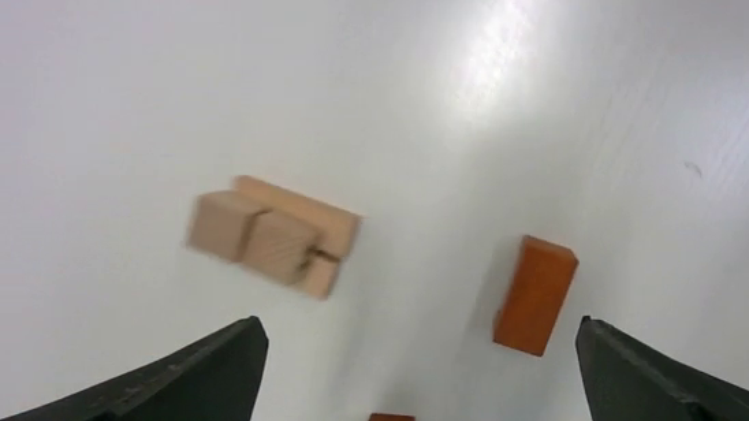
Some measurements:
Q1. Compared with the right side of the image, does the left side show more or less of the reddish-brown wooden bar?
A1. Less

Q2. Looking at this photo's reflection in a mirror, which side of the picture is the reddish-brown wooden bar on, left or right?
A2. Left

